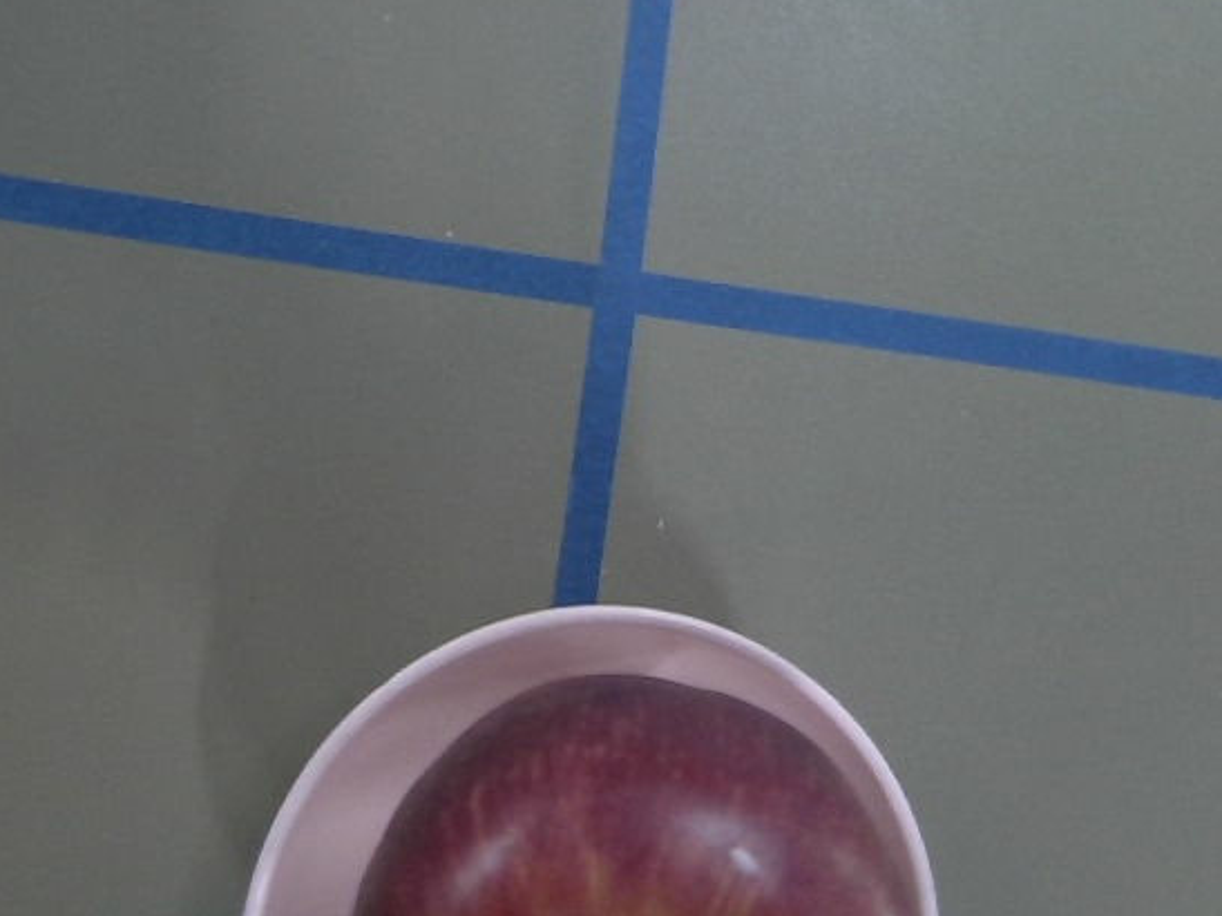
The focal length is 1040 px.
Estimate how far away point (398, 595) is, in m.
0.233
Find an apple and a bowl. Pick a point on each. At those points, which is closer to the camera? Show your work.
Apple: pixel (606, 803), depth ≈ 17.0 cm
Bowl: pixel (378, 733), depth ≈ 19.8 cm
Comparison: 17.0 < 19.8
Answer: apple
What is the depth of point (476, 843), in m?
0.172
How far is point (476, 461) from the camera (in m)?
0.235
